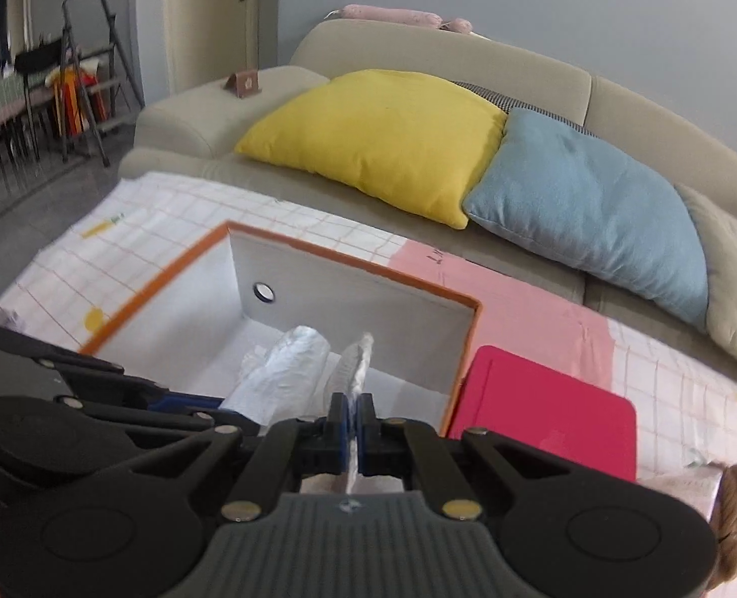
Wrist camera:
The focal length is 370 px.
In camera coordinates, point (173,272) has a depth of 24.7 cm.
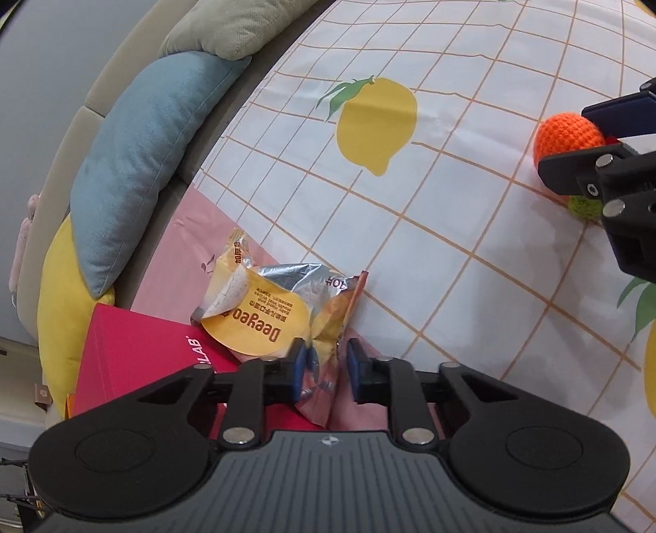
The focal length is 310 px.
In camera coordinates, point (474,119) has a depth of 16.0 cm.
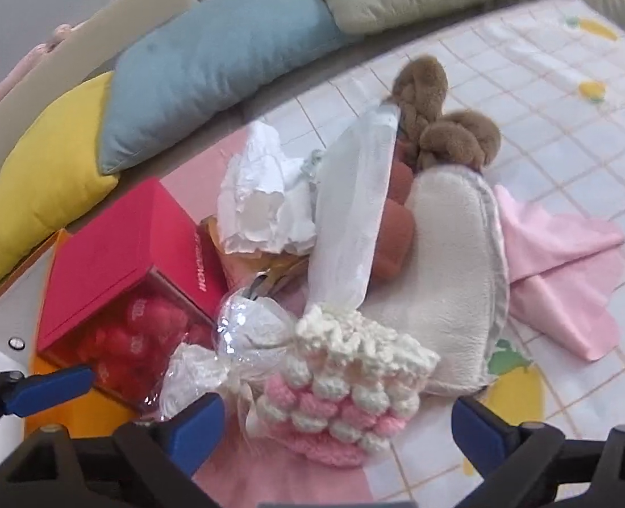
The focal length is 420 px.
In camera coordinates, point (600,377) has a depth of 19.4 cm.
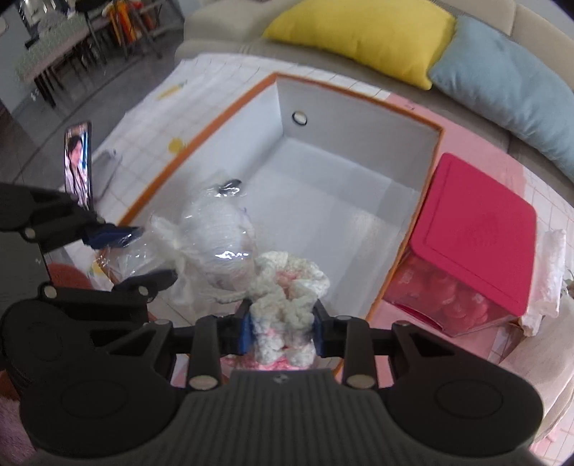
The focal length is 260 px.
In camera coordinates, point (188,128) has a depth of 42.6 cm.
